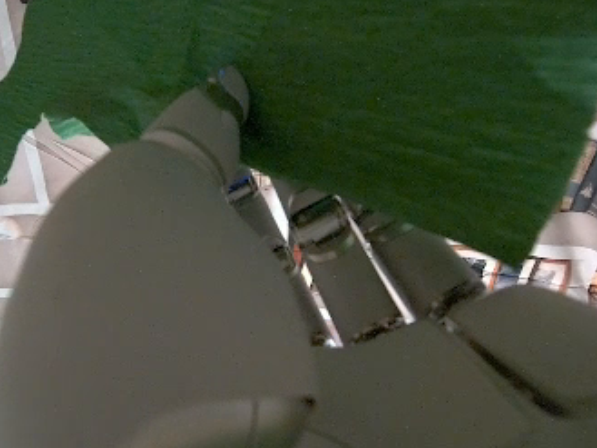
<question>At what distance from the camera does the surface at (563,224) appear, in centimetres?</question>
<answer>Around 60.4 cm.</answer>
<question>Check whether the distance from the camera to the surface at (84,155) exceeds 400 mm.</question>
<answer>Yes.</answer>
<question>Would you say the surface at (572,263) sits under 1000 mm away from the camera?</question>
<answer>Yes.</answer>
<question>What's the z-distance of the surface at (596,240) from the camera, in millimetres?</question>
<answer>604 mm or so.</answer>
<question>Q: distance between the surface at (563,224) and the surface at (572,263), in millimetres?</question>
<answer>Around 56 mm, point to point.</answer>
